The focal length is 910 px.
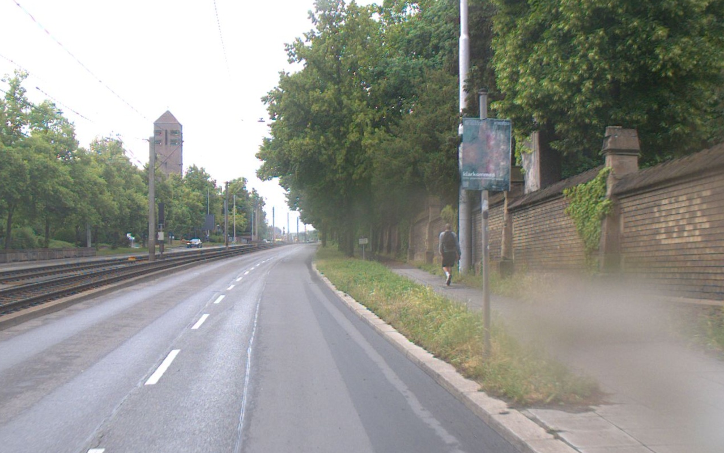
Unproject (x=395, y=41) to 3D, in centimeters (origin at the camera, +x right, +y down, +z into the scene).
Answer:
(213, -1150, 5989)

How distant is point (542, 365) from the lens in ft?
30.4

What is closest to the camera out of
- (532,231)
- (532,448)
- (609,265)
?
(532,448)

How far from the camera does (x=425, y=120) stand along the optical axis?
49.1 meters

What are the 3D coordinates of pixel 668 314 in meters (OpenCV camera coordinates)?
(4.31, 1.19, 13.22)

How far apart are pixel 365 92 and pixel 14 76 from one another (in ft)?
85.3

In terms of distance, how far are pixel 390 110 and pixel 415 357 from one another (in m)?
45.8

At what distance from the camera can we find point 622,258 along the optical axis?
15.6 m

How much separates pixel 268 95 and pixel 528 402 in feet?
166

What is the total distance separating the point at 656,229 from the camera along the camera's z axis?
14016mm

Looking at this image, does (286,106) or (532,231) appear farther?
(286,106)

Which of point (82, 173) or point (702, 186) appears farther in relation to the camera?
point (82, 173)

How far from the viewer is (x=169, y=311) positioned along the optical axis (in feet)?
65.5

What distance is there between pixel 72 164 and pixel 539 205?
61628mm

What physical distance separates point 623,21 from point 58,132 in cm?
6519

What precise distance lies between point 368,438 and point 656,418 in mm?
2321

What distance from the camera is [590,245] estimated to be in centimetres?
1733

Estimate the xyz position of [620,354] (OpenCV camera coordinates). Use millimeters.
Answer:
(3116, 1473, 11308)

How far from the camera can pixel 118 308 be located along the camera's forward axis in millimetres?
20346

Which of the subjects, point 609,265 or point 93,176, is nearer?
point 609,265

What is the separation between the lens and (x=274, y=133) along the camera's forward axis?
201 ft

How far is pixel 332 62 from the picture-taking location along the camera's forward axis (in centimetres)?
5680

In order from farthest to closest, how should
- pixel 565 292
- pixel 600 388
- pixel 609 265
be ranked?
1. pixel 565 292
2. pixel 609 265
3. pixel 600 388
